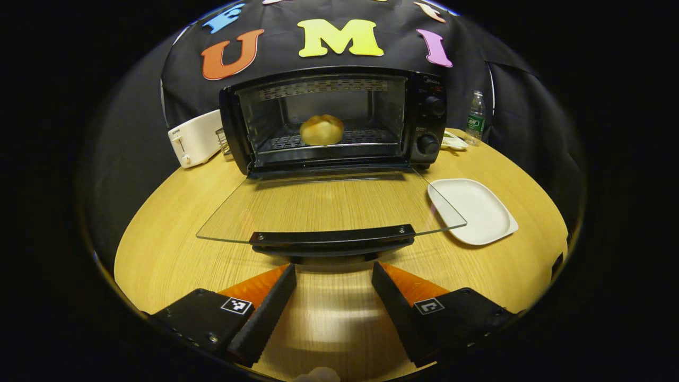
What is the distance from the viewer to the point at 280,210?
0.223 m

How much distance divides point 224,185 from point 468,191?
44.7cm

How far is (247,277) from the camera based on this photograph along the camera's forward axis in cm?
14.2

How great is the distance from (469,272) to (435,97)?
0.257 meters

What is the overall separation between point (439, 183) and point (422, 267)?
16.1cm

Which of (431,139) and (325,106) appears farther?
(325,106)

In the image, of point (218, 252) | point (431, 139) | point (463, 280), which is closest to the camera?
point (463, 280)

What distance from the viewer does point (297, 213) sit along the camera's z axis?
215mm

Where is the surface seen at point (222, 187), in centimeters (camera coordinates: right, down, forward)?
(-22.9, -1.6, 28.1)

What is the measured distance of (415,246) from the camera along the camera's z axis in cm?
16.3

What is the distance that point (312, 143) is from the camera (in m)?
0.245

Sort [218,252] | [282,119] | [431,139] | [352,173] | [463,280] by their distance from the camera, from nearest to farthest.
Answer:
[463,280], [218,252], [431,139], [352,173], [282,119]

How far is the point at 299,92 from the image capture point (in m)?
0.250

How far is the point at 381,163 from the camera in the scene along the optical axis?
0.847 ft

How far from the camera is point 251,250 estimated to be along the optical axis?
170 millimetres

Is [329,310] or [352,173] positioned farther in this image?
[352,173]

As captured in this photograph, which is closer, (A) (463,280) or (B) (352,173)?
(A) (463,280)

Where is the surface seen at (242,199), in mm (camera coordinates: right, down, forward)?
(-157, 9, 247)

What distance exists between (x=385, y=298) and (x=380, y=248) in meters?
0.048

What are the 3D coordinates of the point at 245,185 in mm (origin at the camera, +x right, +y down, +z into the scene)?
(-169, -19, 279)

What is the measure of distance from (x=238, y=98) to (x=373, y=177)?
0.257 m

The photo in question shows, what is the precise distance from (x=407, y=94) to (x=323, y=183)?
201 mm

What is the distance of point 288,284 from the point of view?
0.117 metres
